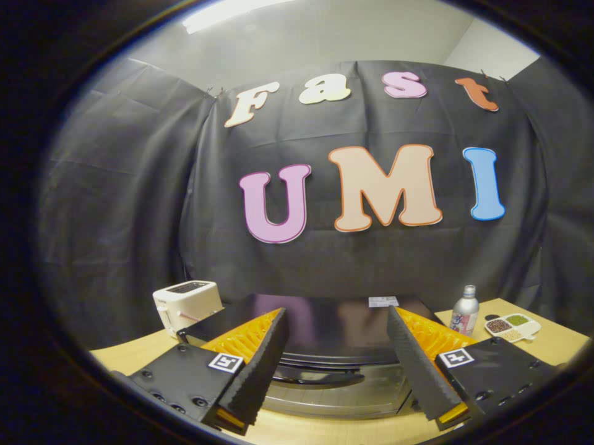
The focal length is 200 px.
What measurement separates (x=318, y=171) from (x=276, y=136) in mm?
273

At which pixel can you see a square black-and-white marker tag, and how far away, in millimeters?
(226,362), 64 millimeters

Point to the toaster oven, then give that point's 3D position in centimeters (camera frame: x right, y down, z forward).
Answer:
(322, 321), at (3.0, 15.9, 25.1)

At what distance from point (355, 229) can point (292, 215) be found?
220 millimetres

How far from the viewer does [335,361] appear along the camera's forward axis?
147 millimetres

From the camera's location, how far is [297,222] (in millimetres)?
681

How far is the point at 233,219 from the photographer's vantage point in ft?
2.60

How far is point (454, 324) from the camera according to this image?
0.904 ft

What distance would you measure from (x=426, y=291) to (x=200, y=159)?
115.1 cm

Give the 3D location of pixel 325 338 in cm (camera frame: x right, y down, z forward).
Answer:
(2.6, 15.6, 20.0)

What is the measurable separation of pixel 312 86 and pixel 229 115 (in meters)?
0.46

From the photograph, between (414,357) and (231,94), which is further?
(231,94)

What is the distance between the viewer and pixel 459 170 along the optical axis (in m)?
0.49

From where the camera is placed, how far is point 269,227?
0.72 m

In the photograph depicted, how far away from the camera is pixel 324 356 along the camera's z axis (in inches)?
6.30

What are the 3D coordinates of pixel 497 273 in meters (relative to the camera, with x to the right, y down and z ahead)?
(0.684, 0.205, 0.423)

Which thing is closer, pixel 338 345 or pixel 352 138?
pixel 338 345

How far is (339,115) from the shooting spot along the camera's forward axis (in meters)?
0.66
